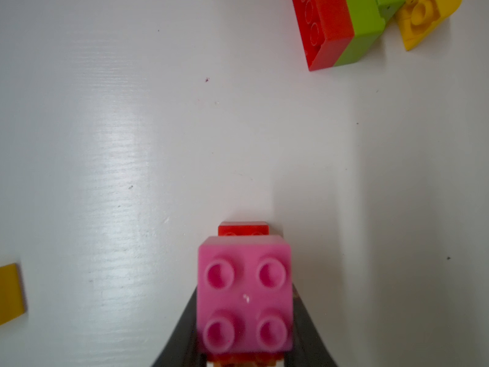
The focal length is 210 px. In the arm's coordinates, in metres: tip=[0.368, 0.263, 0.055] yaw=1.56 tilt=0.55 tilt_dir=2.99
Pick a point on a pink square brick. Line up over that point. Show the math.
Pink square brick: at (245, 318)
Where the gripper would land: (243, 298)
Error right in the picture: about -0.002 m
Error up in the picture: about 0.006 m (measured parallel to the ground, though from here the point appears below the landing spot)
Picture right, in the arm's axes = (cos(yaw), sin(yaw)) = (cos(1.56), sin(1.56)) = (0.011, 1.000)
Picture up, in the arm's axes = (-sin(yaw), cos(yaw)) = (-1.000, 0.011)
Move = error right * picture right + error up * picture up = -0.002 * (0.011, 1.000) + 0.006 * (-1.000, 0.011) = (-0.006, -0.002) m
New position = tip + move = (0.368, 0.263) + (-0.006, -0.002) = (0.362, 0.261) m
Length of the move = sqrt((-0.006)^2 + (-0.002)^2) = 0.006 m
Lined up before moving (within 0.02 m)? 0.006 < 0.02, so yes
